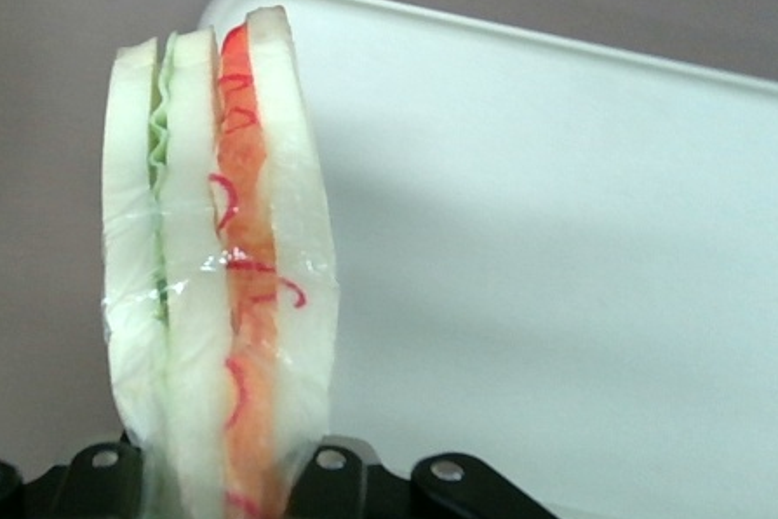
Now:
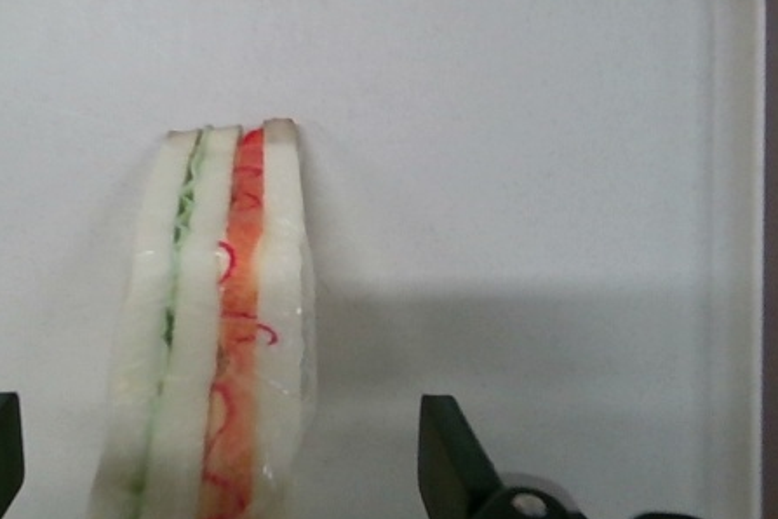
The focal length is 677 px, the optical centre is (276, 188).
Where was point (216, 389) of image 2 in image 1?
moved
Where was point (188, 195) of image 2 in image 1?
moved
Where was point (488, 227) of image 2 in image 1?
[721, 288]
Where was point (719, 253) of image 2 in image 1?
out of view
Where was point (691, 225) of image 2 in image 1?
out of view
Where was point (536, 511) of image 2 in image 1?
on the gripper
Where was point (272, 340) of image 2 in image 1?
moved
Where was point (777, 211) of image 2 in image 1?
out of view
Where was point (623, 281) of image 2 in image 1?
out of view
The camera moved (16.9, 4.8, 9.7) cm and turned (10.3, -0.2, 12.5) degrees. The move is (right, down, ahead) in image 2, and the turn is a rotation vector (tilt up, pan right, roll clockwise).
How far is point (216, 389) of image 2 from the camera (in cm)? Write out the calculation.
Same point in image 1: it moved, so can't triangulate
Depth by eye ≈ 16.6 cm
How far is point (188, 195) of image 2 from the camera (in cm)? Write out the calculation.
Same point in image 1: it moved, so can't triangulate
Depth by eye ≈ 21.3 cm
